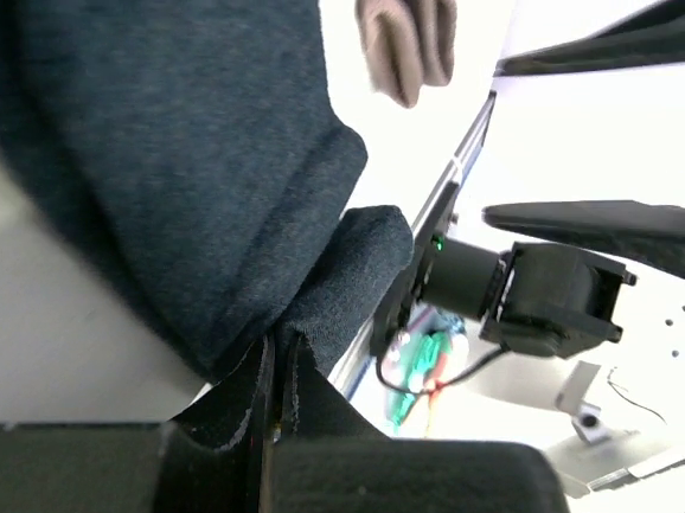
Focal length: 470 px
[request] If I put my fingers on the right side of the dark navy fabric sock @ <170, 129>, from the camera's view, are they between the dark navy fabric sock @ <170, 129> and the brown sock @ <407, 34>?
[reply] Yes
[request] If pixels are streamed from the bottom row upward, does the brown sock @ <407, 34> arrive after the dark navy fabric sock @ <170, 129>?
[reply] Yes
[request] First claim: the dark navy fabric sock @ <170, 129> is closer to the camera than the brown sock @ <407, 34>. Second claim: the brown sock @ <407, 34> is closer to the camera than the dark navy fabric sock @ <170, 129>. Which should be rejected, the first claim or the second claim?
[reply] The second claim
[request] Which half of a non-mirrored copy of this photo contains the dark navy fabric sock @ <170, 129>, left or right?
[reply] Left
[request] If an ultrasonic sensor beside the lens pinged both, which echo would return first: the brown sock @ <407, 34> or the dark navy fabric sock @ <170, 129>?
[reply] The dark navy fabric sock
